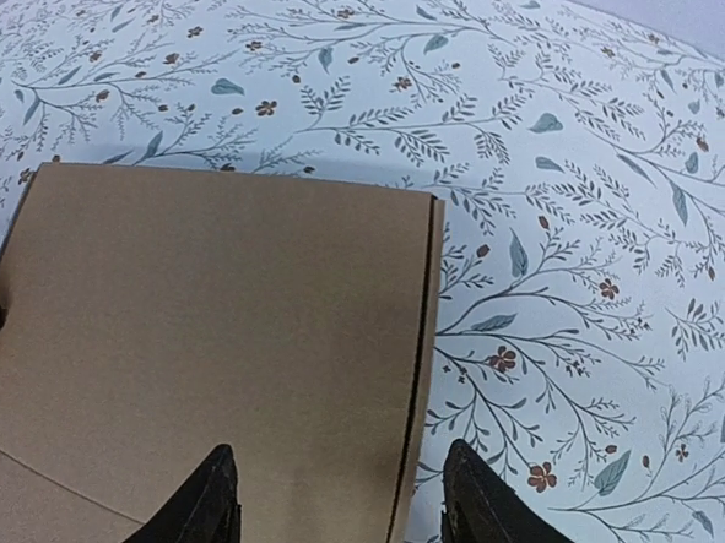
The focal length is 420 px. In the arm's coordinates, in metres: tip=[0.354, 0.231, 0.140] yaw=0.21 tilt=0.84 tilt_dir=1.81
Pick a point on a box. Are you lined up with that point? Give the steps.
Box: at (194, 310)
Spot straight below the gripper: (344, 444)
Offset right in the picture ~ -0.068 m
Offset up in the picture ~ 0.060 m
Picture right, in the arm's axes = (cos(yaw), sin(yaw)) = (cos(0.21), sin(0.21)) = (0.978, 0.208)
Picture up, in the arm's axes = (-sin(yaw), cos(yaw)) = (-0.208, 0.978)
Move = offset right * picture right + offset up * picture up = -0.068 * (0.978, 0.208) + 0.060 * (-0.208, 0.978) = (-0.079, 0.045) m
New position = tip + move = (0.354, 0.231) + (-0.079, 0.045) = (0.275, 0.276) m
Length of the move = sqrt((-0.079)**2 + 0.045**2) = 0.091 m
Lined up (within 0.02 m)? 0.091 >= 0.02, so no
